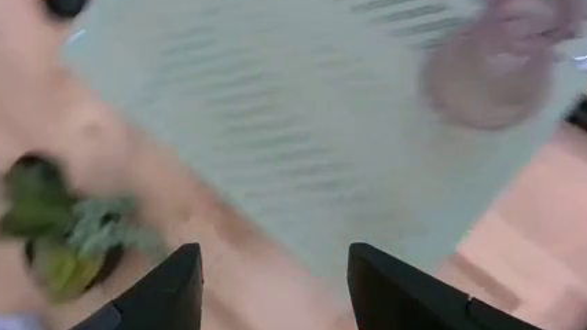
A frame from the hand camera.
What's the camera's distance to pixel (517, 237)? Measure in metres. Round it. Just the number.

0.39

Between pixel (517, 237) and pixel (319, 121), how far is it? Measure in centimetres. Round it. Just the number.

19

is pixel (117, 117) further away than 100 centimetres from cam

no

